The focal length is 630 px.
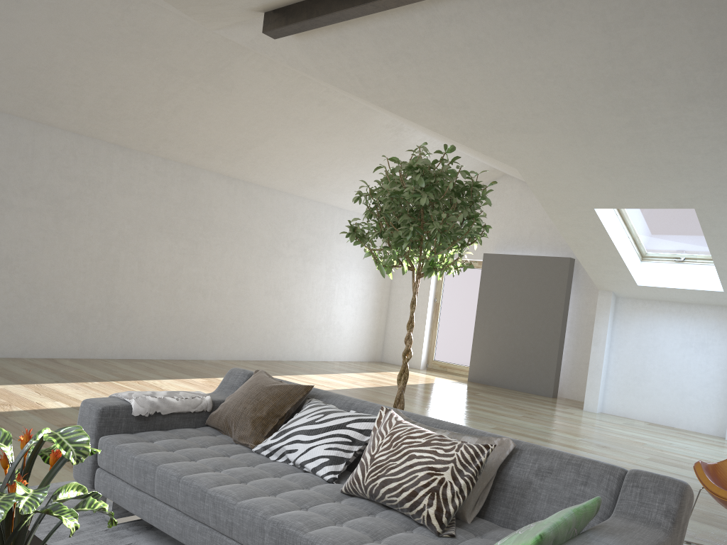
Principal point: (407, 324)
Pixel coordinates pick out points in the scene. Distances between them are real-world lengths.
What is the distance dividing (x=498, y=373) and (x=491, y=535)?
28.0 ft

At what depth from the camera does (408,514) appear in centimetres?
222

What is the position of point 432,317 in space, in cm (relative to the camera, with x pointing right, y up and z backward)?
(48, 14, -1214)

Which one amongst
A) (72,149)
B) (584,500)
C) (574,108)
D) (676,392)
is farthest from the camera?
(676,392)

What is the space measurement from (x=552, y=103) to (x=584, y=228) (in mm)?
2179

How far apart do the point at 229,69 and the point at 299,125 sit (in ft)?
4.84

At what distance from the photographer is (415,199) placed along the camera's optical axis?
302 centimetres

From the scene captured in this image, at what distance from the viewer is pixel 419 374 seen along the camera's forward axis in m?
11.1

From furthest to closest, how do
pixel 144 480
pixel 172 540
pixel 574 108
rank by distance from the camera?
pixel 574 108 → pixel 172 540 → pixel 144 480

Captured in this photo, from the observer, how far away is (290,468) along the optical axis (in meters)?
2.71

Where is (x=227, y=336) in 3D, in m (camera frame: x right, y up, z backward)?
(-2.77, -0.18, -9.72)

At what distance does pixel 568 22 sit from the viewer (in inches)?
185

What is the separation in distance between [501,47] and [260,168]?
5098 mm

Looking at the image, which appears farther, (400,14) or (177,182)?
(177,182)

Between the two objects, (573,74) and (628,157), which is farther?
(628,157)

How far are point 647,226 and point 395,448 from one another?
6291 millimetres

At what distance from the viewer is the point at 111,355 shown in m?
8.33

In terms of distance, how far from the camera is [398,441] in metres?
2.37

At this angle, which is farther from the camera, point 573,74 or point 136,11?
point 136,11

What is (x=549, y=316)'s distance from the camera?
33.2 feet

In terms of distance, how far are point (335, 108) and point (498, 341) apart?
469cm

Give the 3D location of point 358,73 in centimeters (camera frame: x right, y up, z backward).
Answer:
(-48, 246, -618)

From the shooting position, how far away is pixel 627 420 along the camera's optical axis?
846 centimetres
